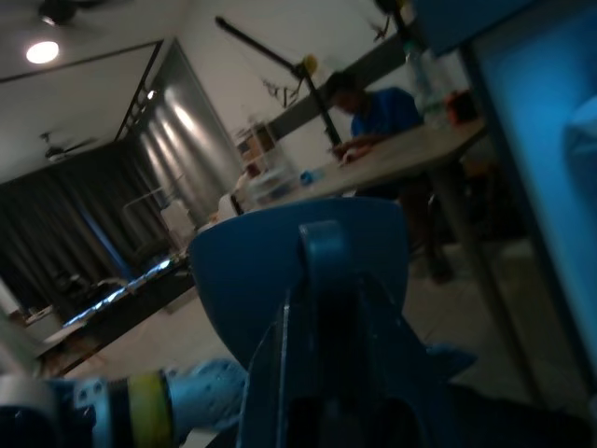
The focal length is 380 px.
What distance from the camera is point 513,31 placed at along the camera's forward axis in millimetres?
448

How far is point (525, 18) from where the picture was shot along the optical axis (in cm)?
43.2

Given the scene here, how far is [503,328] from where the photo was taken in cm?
87.4

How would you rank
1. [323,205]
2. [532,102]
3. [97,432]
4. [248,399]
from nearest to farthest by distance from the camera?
[248,399], [323,205], [97,432], [532,102]

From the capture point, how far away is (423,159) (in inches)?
31.35

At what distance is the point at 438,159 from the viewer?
0.76 metres

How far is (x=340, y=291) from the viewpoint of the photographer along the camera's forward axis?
0.289 ft

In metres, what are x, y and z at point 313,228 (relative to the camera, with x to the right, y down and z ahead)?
(0.004, 0.003, 0.091)

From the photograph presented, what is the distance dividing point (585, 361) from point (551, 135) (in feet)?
1.09

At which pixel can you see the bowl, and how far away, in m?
(279, 272), 0.108 m

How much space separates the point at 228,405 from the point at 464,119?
87.6 centimetres

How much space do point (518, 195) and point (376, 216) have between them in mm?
470

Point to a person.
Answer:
(373, 116)

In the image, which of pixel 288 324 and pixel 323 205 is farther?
pixel 323 205

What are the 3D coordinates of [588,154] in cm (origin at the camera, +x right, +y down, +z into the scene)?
(40.9, -8.8, 53.0)

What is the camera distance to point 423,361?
2.85 inches

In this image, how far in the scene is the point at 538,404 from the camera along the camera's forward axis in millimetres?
957

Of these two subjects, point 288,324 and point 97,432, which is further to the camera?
point 97,432
